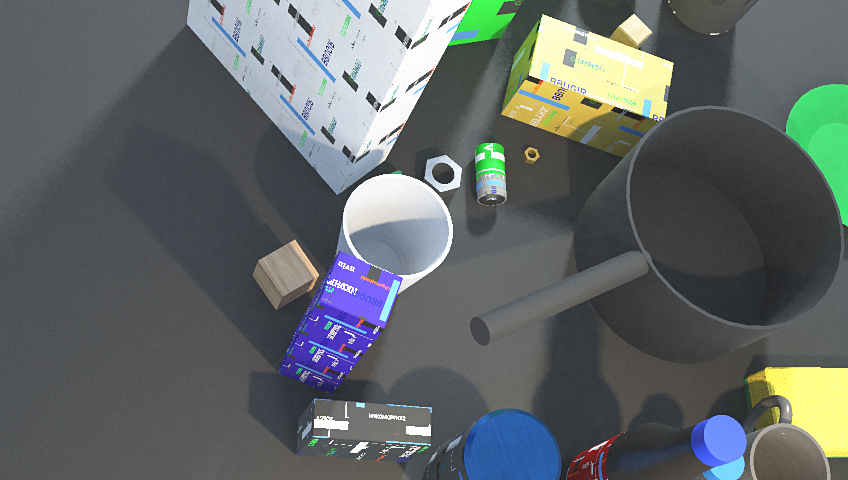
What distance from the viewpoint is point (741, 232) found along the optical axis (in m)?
1.029

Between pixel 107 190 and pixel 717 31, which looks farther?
pixel 717 31

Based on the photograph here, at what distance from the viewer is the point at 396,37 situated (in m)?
0.721

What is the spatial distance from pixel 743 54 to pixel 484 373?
1.501 feet

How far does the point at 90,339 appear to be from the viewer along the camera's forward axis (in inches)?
32.87

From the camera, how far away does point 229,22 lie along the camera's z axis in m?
0.892

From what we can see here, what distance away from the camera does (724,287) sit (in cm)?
100.1

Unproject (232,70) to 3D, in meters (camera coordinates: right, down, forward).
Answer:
(-0.166, -0.147, 0.943)

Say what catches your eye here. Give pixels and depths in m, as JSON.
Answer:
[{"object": "pot", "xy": [704, 236], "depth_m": 1.016}, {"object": "box", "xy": [363, 430], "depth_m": 0.792}]

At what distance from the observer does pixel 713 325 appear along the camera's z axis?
866 mm

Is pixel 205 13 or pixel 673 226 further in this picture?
pixel 673 226

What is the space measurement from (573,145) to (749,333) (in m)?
0.250

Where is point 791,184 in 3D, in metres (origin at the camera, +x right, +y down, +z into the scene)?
(0.327, -0.049, 0.969)

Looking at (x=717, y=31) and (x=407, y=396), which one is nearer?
(x=407, y=396)

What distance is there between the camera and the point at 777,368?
945 mm

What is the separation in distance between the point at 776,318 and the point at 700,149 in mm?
168

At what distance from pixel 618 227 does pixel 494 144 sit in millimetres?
144

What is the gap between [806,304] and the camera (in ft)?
2.995
